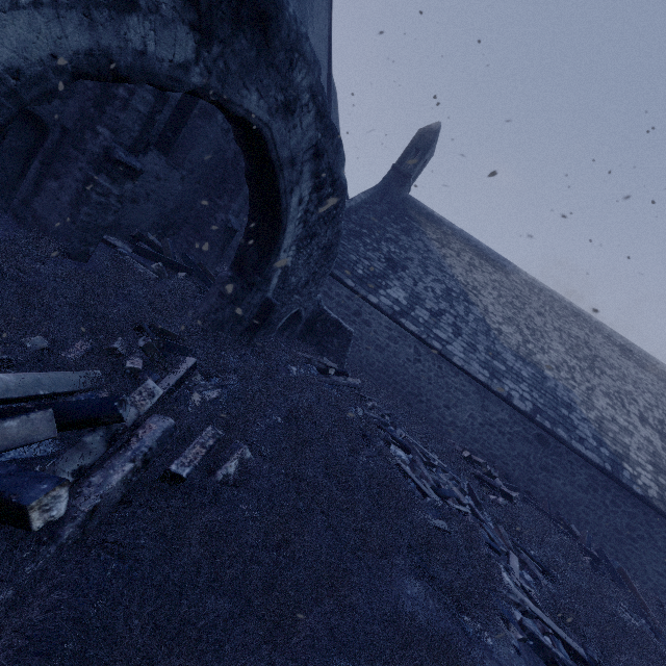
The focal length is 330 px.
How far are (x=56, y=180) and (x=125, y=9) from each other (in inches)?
198

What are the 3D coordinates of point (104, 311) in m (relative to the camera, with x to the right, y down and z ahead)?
(-3.17, -0.30, 4.62)

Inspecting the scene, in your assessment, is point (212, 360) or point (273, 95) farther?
point (212, 360)

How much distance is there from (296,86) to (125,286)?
184 inches

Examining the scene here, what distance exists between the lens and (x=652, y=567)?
1184 centimetres

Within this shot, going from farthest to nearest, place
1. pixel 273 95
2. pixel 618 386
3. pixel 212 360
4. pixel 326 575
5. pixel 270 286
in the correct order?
pixel 618 386
pixel 270 286
pixel 212 360
pixel 273 95
pixel 326 575

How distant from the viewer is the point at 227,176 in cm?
1009

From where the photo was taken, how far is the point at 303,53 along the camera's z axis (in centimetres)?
410

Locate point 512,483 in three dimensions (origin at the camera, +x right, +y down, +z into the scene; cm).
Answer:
(680, 570, 1262)

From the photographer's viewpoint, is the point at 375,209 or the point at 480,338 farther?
the point at 375,209

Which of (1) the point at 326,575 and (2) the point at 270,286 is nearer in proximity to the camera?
(1) the point at 326,575

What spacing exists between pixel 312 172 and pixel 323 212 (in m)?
1.30

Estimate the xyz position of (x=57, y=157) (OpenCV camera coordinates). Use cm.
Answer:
(-507, -323, 613)

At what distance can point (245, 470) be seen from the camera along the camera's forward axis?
12.6 ft

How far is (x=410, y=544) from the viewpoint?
461cm

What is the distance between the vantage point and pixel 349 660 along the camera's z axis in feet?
8.66

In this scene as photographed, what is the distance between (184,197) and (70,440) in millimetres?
8728

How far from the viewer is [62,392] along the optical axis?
3031 millimetres

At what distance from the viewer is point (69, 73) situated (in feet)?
8.31

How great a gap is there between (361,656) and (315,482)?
1.67 m

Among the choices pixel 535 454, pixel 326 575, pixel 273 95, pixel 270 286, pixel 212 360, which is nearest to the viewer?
pixel 326 575

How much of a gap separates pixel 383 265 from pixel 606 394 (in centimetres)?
1104

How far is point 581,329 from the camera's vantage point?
666 inches
